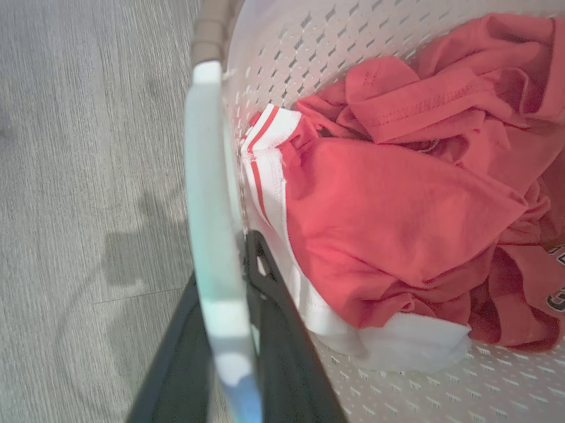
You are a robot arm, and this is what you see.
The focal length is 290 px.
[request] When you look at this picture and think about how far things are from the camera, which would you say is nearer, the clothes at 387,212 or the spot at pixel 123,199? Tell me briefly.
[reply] The clothes at 387,212 is closer.
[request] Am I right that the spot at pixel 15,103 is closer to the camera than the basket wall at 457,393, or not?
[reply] no
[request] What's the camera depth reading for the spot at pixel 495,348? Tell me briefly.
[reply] Estimated at 0.204 m.
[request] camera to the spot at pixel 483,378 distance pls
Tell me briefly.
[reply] Maybe 0.188 m.
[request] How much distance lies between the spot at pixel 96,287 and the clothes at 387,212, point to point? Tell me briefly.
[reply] I get 0.237 m.
